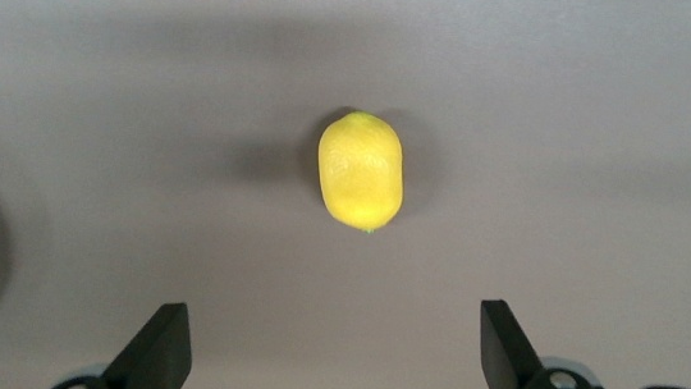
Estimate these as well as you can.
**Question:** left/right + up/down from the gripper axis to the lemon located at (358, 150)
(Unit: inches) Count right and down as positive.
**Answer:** 0.2, -1.0

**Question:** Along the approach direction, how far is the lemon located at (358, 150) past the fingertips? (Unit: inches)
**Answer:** 6.4

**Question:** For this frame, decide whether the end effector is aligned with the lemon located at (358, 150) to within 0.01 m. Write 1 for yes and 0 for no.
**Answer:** 0

